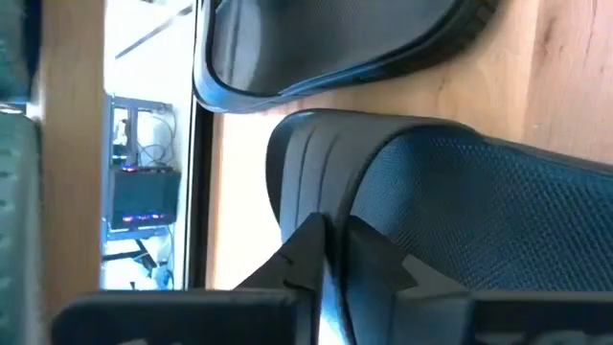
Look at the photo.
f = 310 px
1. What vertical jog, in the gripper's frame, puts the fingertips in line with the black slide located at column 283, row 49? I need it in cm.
up by 6.5
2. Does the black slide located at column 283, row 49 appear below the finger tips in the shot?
no
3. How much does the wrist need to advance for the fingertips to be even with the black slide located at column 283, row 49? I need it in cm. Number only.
13.7
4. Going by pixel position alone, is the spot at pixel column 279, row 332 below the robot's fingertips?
yes
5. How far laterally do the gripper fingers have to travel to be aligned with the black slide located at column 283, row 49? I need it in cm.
left by 2.8
